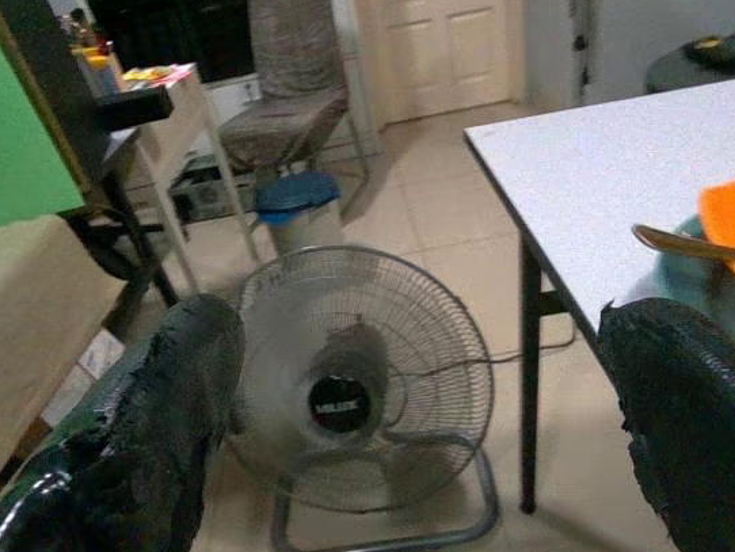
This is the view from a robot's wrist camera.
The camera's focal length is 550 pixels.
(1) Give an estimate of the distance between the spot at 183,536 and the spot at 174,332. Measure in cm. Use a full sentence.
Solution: Measured in 3D, the distance from the spot at 183,536 to the spot at 174,332 is 2.8 centimetres.
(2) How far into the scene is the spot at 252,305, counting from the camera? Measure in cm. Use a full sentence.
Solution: The spot at 252,305 lies at roughly 86.2 centimetres from the camera.
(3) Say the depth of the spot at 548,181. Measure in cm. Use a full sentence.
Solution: The camera is separated from the spot at 548,181 by 48.8 centimetres.
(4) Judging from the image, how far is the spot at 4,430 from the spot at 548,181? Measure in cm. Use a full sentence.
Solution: The spot at 4,430 and the spot at 548,181 are 58.0 centimetres apart.
